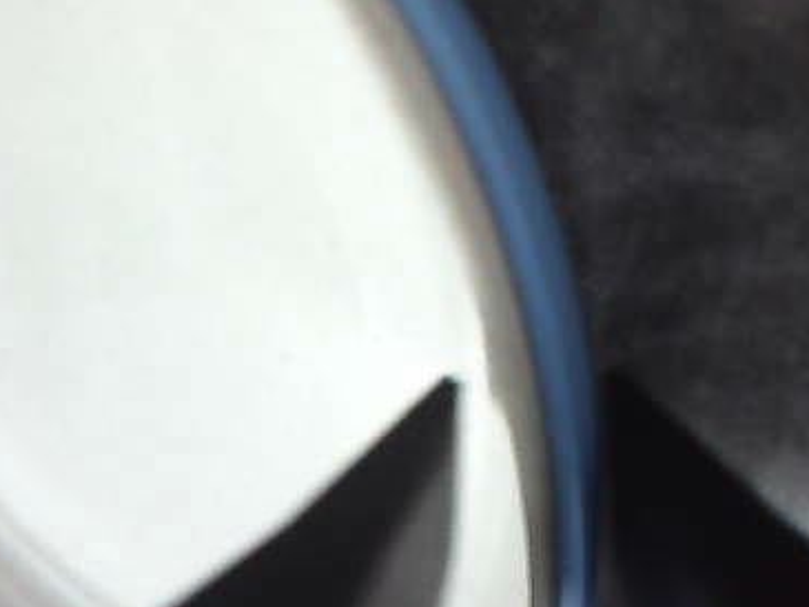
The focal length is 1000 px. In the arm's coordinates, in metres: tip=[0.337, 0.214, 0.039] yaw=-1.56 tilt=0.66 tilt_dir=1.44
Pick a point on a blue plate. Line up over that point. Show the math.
Blue plate: pixel (510, 182)
Going straight down, the gripper lands at: (535, 407)
Gap right in the image ≈ -0.004 m
Gap up in the image ≈ 0.029 m
Image right, in the arm's axes = (cos(yaw), sin(yaw)) = (cos(-1.56), sin(-1.56)) = (0.011, -1.000)
Image up, in the arm's axes = (-sin(yaw), cos(yaw)) = (1.000, 0.011)
Move = gap right × image right + gap up × image up = -0.004 × (0.011, -1.000) + 0.029 × (1.000, 0.011) = (0.029, 0.004) m
Target = tip + move = (0.337, 0.214) + (0.029, 0.004) = (0.366, 0.218) m
Distance to move = √(0.029² + 0.004²) = 0.029 m
Already lined up (within 0.02 m)? 0.029 ≥ 0.02, so no
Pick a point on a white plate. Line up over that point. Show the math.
White plate: pixel (91, 196)
Going straight down, the gripper lands at: (535, 407)
Gap right in the image ≈ -0.083 m
Gap up in the image ≈ 0.012 m
Image right, in the arm's axes = (cos(yaw), sin(yaw)) = (cos(-1.56), sin(-1.56)) = (0.011, -1.000)
Image up, in the arm's axes = (-sin(yaw), cos(yaw)) = (1.000, 0.011)
Move = gap right × image right + gap up × image up = -0.083 × (0.011, -1.000) + 0.012 × (1.000, 0.011) = (0.011, 0.083) m
Target = tip + move = (0.337, 0.214) + (0.011, 0.083) = (0.348, 0.297) m
Distance to move = √(0.011² + 0.083²) = 0.084 m
Already lined up (within 0.02 m)? 0.084 ≥ 0.02, so no
